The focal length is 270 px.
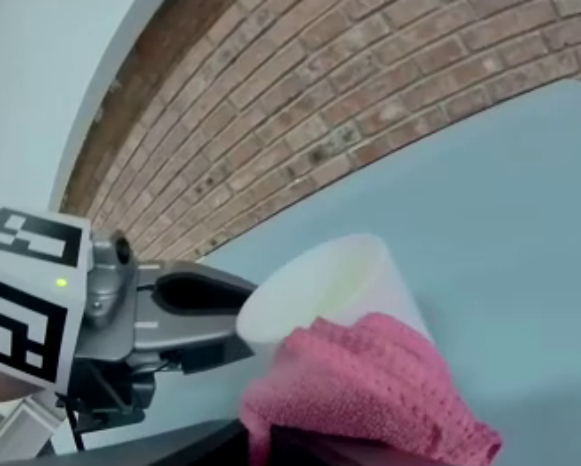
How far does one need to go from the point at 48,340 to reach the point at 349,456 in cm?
12.9

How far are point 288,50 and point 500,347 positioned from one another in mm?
702

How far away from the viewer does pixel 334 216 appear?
0.493 metres

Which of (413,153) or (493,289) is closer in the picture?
(493,289)

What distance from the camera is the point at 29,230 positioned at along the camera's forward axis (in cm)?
10.5

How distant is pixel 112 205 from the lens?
3.535 feet

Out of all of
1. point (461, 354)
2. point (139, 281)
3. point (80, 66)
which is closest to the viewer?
point (461, 354)

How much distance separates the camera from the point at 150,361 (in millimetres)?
115

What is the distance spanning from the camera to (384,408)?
0.254ft

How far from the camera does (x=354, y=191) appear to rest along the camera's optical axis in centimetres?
56.2

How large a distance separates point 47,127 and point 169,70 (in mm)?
572

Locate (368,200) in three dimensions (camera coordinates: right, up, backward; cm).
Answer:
(13.4, 5.8, -46.5)

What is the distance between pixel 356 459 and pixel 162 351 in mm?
106

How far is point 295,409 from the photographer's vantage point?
3.33 inches

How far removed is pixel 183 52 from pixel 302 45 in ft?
1.090

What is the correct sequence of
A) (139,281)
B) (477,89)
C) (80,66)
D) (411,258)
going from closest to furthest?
(139,281)
(411,258)
(477,89)
(80,66)

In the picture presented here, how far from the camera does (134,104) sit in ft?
2.603

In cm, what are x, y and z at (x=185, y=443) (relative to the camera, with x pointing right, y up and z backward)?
(-3.1, -6.2, -6.0)

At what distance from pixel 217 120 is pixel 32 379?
0.775m

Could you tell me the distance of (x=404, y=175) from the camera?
47.1 centimetres

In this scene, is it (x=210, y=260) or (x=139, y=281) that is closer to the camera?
(x=139, y=281)

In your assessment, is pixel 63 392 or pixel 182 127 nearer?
pixel 63 392

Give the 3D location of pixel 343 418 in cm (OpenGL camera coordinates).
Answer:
(2.0, -6.4, -7.9)
